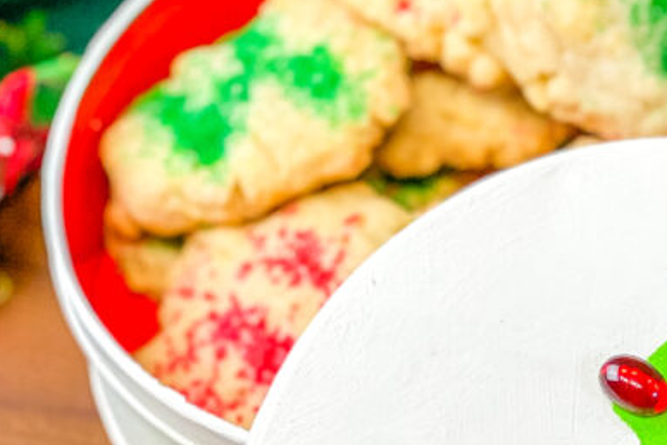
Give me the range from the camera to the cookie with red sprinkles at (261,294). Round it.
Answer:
Looks like 48 centimeters.
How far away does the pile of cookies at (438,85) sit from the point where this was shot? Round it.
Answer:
Its depth is about 52 centimeters.
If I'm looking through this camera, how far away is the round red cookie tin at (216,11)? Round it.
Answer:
Approximately 54 centimeters.
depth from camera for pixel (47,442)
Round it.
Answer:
I'd estimate 51 centimeters.
